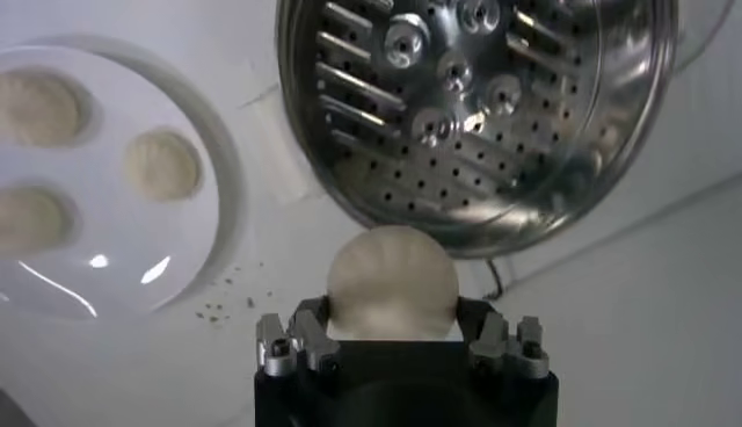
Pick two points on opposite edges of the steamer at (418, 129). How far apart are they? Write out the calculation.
Physical span ≈ 28.7 cm
Opposite edges: (291, 129), (648, 129)
Span in pixels = 648 - 291 = 357 px
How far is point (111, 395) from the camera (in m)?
0.54
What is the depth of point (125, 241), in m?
0.48
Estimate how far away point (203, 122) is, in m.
0.46
